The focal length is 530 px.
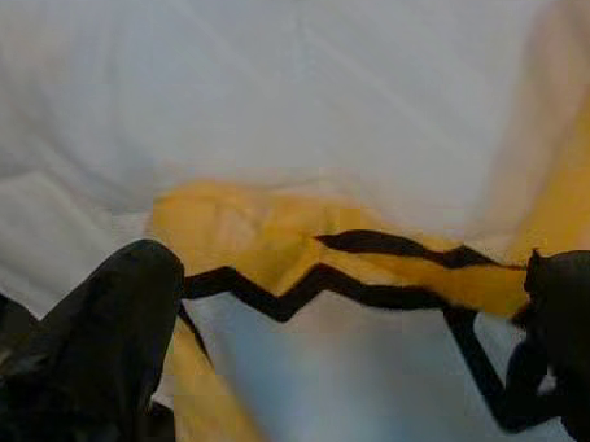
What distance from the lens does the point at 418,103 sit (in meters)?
0.15

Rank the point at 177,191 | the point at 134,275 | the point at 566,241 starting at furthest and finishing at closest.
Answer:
the point at 177,191 → the point at 566,241 → the point at 134,275

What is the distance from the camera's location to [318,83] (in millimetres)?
154

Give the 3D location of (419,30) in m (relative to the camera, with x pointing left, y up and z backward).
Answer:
(-0.037, 0.056, -0.151)

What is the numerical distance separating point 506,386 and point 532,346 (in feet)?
0.05

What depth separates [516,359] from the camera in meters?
0.13

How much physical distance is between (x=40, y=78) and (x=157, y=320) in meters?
0.12

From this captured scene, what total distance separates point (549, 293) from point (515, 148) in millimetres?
63

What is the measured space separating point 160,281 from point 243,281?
0.191 ft

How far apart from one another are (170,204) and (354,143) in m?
0.06

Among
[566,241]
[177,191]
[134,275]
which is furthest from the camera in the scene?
[177,191]

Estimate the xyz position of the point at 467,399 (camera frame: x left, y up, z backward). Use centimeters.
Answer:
(-4.6, -4.8, -13.5)

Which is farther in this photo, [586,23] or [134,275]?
[586,23]

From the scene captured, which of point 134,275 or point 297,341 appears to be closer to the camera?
point 134,275

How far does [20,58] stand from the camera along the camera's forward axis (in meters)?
0.17

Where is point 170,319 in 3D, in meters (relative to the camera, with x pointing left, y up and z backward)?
(0.023, -0.018, -0.096)

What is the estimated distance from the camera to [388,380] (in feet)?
0.47

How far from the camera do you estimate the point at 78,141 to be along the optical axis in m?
0.17

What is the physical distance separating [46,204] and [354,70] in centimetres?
11.2

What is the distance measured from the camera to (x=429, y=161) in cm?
14.8

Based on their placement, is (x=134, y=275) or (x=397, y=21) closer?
(x=134, y=275)

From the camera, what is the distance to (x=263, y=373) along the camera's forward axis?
15.2cm

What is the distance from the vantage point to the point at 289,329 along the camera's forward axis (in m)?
0.15
